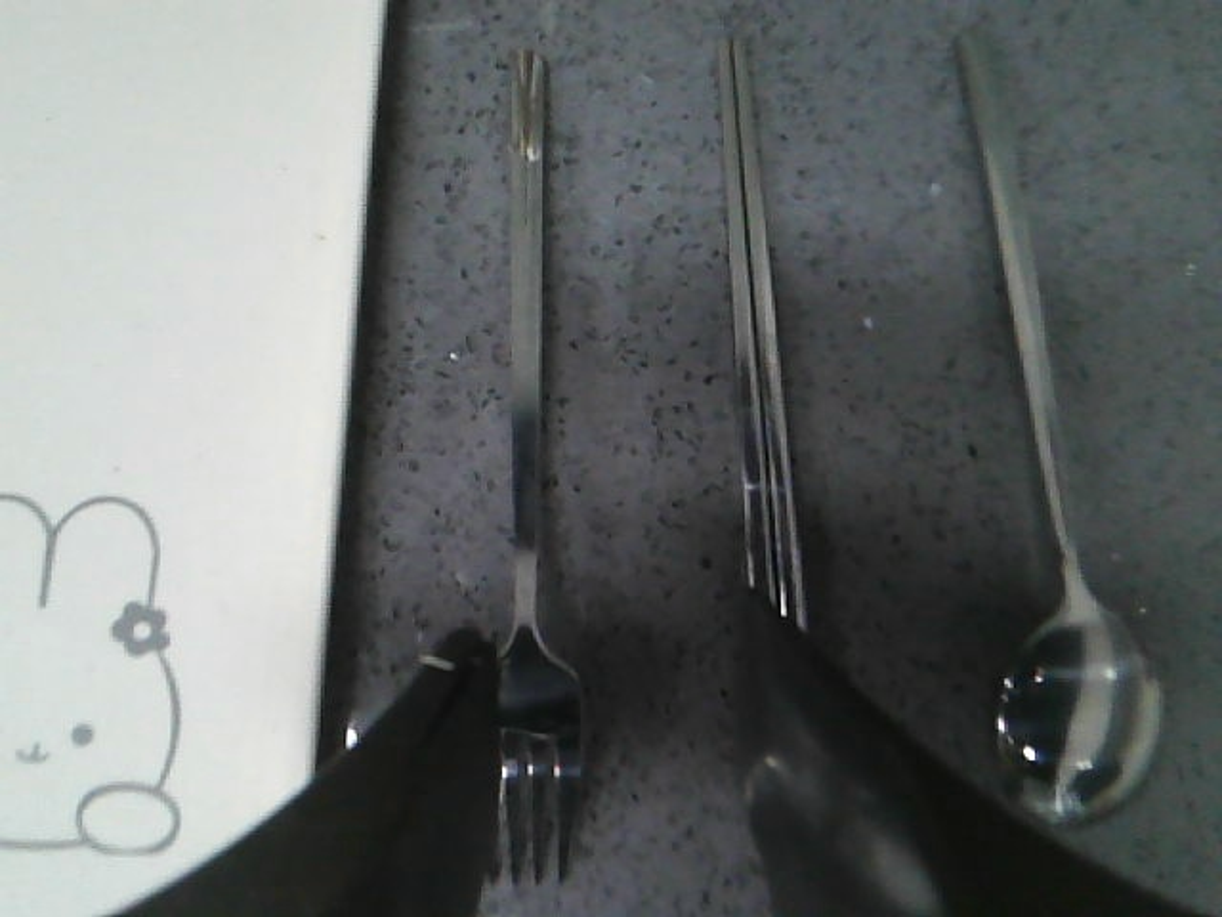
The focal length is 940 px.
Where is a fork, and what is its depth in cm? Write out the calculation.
Position in the image: (541, 688)
Edge pixels: (540, 56), (540, 881)
Apparent size = 881 - 56 = 825 px
True size ~ 18.7 cm
Depth = focal length * true size / apparent size = 940 * 18.7 / 825 = 21.3 cm
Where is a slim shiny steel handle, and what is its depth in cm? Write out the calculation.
Position in the image: (527, 65)
Edge pixels: (521, 625), (528, 50)
Apparent size = sqrt((528 - 521)**2 + (625 - 50)**2) = 575 px
True size ~ 13.6 cm
Depth = focal length * true size / apparent size = 940 * 13.6 / 575 = 22.2 cm
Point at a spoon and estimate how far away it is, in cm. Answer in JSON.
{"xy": [1079, 707], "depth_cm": 21.0}
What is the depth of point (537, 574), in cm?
20.9
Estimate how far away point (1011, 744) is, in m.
0.209
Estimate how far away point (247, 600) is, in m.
0.204
